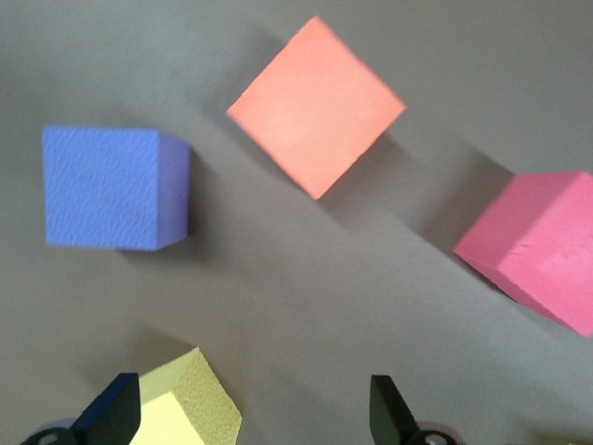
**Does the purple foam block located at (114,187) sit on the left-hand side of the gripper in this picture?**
Yes

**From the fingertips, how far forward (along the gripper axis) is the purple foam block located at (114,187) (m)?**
0.043

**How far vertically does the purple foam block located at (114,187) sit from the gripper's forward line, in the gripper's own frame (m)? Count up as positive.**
0.090

